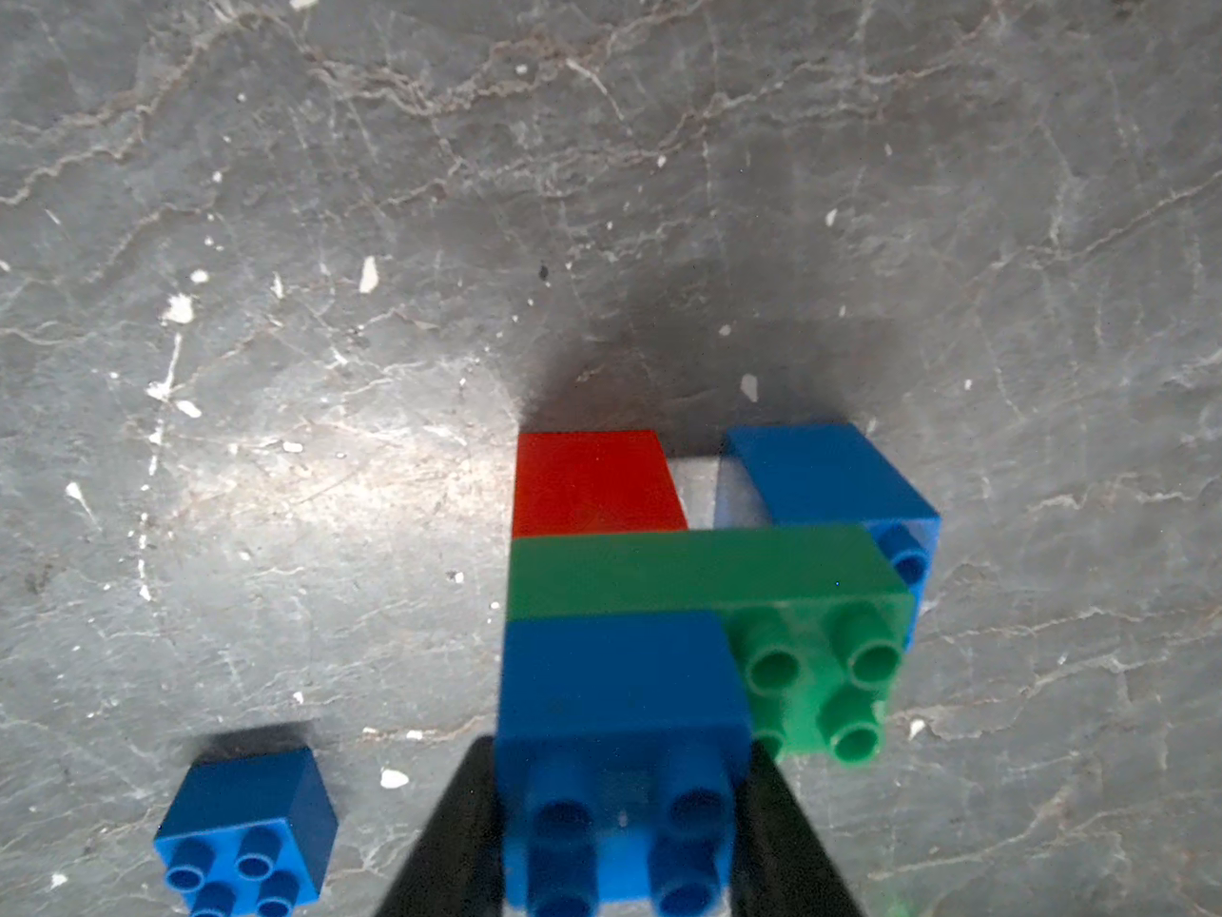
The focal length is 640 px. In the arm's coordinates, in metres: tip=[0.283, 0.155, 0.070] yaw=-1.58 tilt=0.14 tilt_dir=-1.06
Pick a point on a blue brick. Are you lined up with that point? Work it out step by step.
Blue brick: at (249, 821)
Where the gripper would land: (628, 769)
Offset right in the picture ≈ -0.087 m
Offset up in the picture ≈ -0.065 m
Picture right, in the arm's axes = (cos(yaw), sin(yaw)) = (cos(-1.58), sin(-1.58)) = (-0.009, -1.000)
Picture up, in the arm's axes = (-sin(yaw), cos(yaw)) = (1.000, -0.009)
Move = offset right × picture right + offset up × picture up = -0.087 × (-0.009, -1.000) + (-0.065) × (1.000, -0.009) = (-0.064, 0.088) m
Goal = tip + move = (0.283, 0.155) + (-0.064, 0.088) = (0.219, 0.243) m
Length of the move = √((-0.064)² + 0.088²) = 0.109 m
Lined up (within 0.02 m)? 0.109 ≥ 0.02, so no
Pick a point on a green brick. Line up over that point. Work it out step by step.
Green brick: at (806, 595)
Where the gripper would land: (628, 769)
Offset right in the picture ≈ 0.029 m
Offset up in the picture ≈ 0.020 m
Picture right, in the arm's axes = (cos(yaw), sin(yaw)) = (cos(-1.58), sin(-1.58)) = (-0.009, -1.000)
Picture up, in the arm's axes = (-sin(yaw), cos(yaw)) = (1.000, -0.009)
Move = offset right × picture right + offset up × picture up = 0.029 × (-0.009, -1.000) + 0.020 × (1.000, -0.009) = (0.020, -0.029) m
Goal = tip + move = (0.283, 0.155) + (0.020, -0.029) = (0.303, 0.126) m
Length of the move = √(0.020² + (-0.029)²) = 0.035 m
Lined up to begin with (within 0.02 m)? 0.035 ≥ 0.02, so no
